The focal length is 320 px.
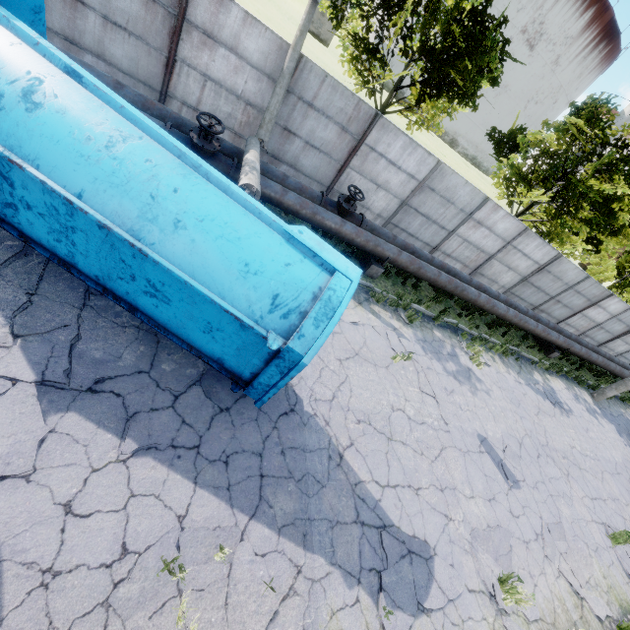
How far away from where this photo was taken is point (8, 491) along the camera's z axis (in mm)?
3422

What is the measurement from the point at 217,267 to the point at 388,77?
51.6ft

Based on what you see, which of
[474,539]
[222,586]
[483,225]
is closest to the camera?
[222,586]

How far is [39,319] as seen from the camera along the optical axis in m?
4.57

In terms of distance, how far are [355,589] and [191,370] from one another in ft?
13.8

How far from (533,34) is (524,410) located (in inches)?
3111

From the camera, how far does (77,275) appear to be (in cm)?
460

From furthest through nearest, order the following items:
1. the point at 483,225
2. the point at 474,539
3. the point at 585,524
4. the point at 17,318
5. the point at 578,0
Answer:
the point at 578,0
the point at 483,225
the point at 585,524
the point at 474,539
the point at 17,318

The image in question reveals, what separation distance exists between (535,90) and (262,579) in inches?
3552

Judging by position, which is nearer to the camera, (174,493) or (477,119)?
(174,493)

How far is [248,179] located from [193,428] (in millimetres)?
5212

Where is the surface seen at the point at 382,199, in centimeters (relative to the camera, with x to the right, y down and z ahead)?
(261, -448, 1220)

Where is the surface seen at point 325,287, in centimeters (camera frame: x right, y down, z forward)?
(14, -37, 431)

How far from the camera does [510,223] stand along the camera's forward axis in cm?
1364

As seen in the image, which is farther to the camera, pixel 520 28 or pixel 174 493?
pixel 520 28

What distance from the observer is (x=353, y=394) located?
719 centimetres

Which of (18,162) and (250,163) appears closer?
(18,162)

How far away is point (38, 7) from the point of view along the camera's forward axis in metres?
4.38

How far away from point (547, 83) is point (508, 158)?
71.8m

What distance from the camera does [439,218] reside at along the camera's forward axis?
13094 millimetres

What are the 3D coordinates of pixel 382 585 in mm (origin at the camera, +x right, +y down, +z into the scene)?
(1049, 4205, 4902)

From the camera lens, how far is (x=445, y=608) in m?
5.29

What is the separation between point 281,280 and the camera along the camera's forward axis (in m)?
4.11
